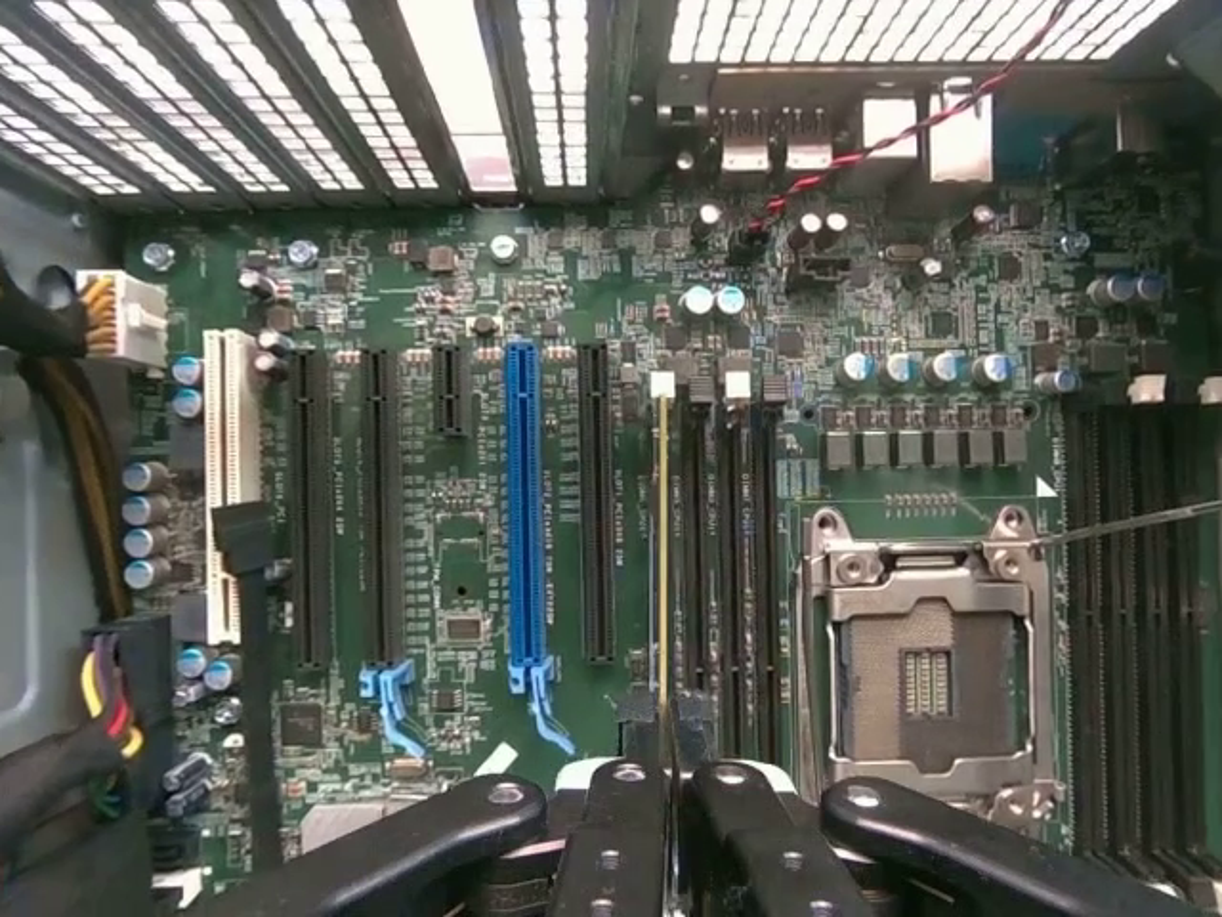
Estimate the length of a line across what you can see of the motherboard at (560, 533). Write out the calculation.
True size ≈ 27.4 cm
Edge pixels: (142, 554), (1096, 507)
Apparent size = √((1096 − 142)² + (554 − 507)²) = 955 px
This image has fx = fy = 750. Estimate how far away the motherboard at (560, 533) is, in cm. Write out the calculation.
Depth = focal length × true size ÷ apparent size = 750 × 27.4 ÷ 955 = 21.5 cm
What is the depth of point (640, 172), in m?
0.219
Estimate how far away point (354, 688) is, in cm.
21.6
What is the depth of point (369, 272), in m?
0.218
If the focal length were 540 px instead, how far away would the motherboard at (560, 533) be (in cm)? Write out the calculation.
Depth = focal length × true size ÷ apparent size = 540 × 27.4 ÷ 955 = 15.5 cm
